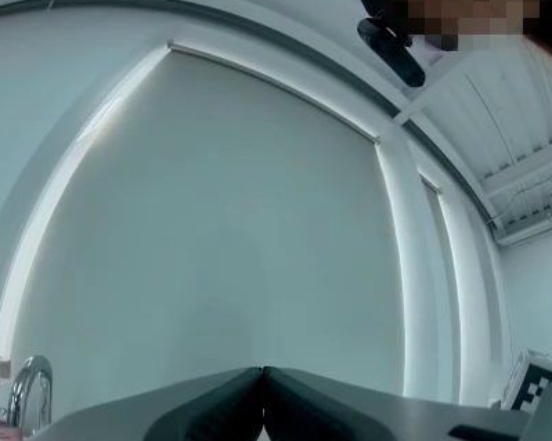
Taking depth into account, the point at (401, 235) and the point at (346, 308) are 0.70 m apart.
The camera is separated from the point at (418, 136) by 1.88 m.
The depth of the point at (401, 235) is 1.22 m.
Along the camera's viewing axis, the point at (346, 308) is 0.81 m out.
